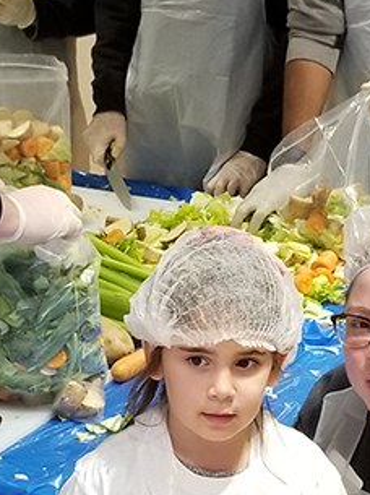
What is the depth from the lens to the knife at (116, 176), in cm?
294.1
